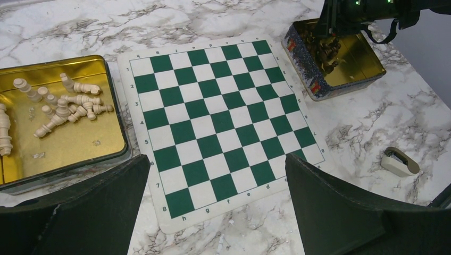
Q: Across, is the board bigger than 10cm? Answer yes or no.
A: Yes.
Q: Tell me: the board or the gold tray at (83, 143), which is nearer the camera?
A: The gold tray.
